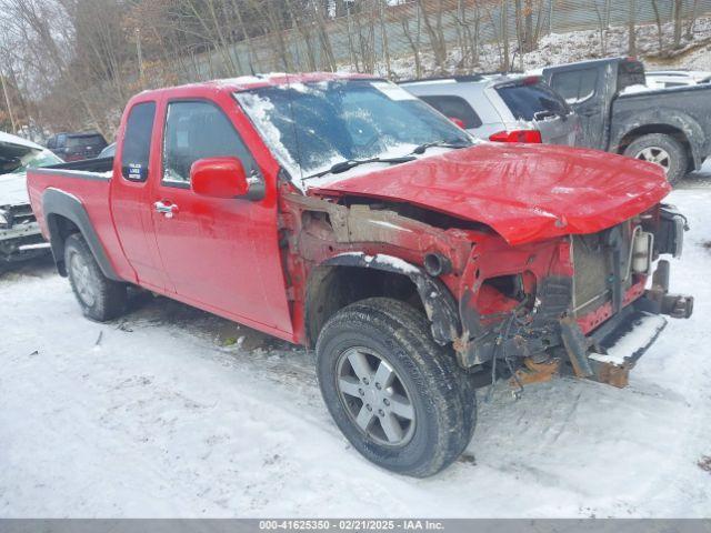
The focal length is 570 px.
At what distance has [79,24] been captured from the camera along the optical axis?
2433 centimetres

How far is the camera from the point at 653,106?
774 cm

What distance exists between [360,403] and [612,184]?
1.70 m

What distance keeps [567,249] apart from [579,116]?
255 inches

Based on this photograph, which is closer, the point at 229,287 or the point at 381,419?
the point at 381,419

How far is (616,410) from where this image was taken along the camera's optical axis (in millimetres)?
3273

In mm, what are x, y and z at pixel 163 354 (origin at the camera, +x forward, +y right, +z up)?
(4598, -1541, -710)

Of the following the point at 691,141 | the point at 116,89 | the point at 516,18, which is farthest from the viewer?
the point at 116,89

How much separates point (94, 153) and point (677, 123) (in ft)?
53.1

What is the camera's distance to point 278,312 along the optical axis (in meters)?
3.43

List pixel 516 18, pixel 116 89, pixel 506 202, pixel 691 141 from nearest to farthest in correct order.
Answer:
pixel 506 202
pixel 691 141
pixel 516 18
pixel 116 89

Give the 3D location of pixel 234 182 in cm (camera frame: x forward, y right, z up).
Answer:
(306, -65, 45)

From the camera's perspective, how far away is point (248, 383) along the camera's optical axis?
156 inches

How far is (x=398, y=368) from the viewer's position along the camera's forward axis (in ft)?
8.79

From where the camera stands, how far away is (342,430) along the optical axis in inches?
123

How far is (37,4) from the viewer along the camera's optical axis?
79.4 ft

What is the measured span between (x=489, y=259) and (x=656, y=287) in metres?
1.46

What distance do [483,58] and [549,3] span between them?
9.52 feet

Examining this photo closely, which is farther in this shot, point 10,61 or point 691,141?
point 10,61

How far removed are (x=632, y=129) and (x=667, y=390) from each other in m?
5.62

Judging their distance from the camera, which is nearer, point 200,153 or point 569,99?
point 200,153

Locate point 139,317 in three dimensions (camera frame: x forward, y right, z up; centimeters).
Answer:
(561, -212, -50)

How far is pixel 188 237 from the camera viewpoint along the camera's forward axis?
12.6 ft
